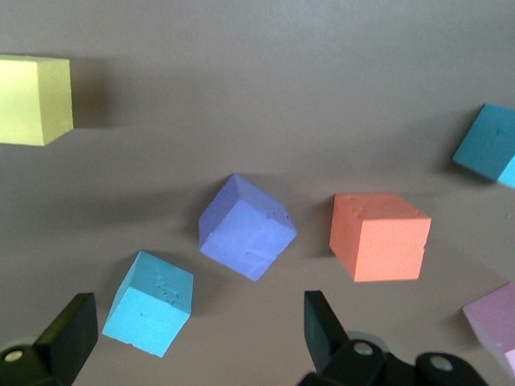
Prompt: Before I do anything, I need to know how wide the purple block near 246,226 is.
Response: 7.9 cm

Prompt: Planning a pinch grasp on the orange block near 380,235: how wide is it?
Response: 8.9 cm

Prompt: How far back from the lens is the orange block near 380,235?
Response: 29.7 cm

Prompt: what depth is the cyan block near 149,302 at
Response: 30.9 cm

